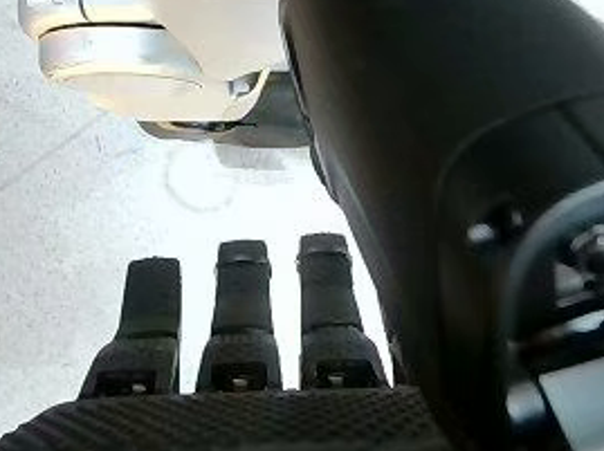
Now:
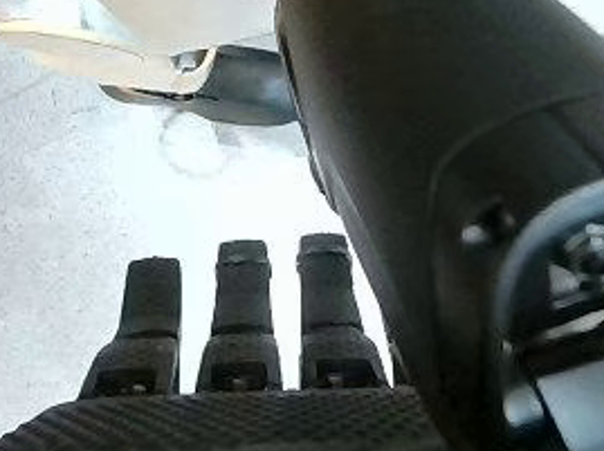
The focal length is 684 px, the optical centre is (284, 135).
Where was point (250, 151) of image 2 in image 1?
[294, 173]
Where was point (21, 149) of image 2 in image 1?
[72, 197]
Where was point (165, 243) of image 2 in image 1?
hidden
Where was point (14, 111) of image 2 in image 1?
[61, 161]
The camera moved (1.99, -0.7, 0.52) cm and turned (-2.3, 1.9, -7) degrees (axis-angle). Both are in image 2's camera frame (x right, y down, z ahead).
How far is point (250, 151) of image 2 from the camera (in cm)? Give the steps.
Match in image 1: (294, 173)
Lens distortion: small
Without the rotation = (294, 173) rotated by (2.3, -1.9, 7) degrees = (268, 145)
Parallax in x = 268 - 250 = 18 px
Pixels from centre = 268 - 284 = -16 px
Depth = (focal length × move right - pixels from centre × move ahead) / parallax = (684 × 1.99 - (-16) × 0.52) / 18 = (1361.16 - (-8.32)) / 18 = 1369.48 / 18 = 76.1 cm
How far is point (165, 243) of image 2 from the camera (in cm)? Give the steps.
Match in image 1: hidden, so can't triangulate
Depth by eye ≈ 72.4 cm
